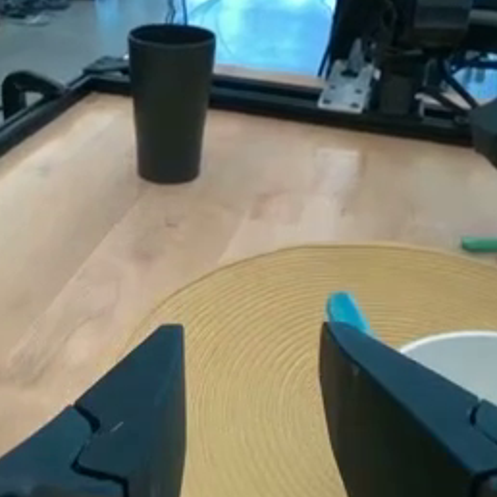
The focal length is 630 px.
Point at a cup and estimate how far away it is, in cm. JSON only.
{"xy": [170, 47], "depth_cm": 50.4}
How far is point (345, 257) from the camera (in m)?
0.477
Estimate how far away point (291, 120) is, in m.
0.717
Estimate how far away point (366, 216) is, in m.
0.536
